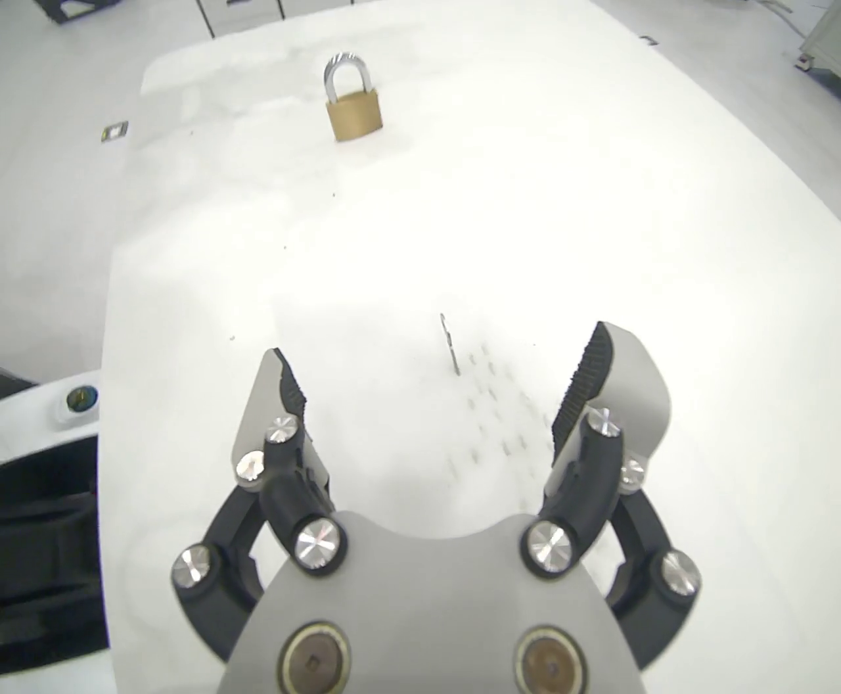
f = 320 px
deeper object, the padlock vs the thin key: the padlock
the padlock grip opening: 4.3 centimetres
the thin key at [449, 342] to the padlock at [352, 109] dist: 22.2 centimetres
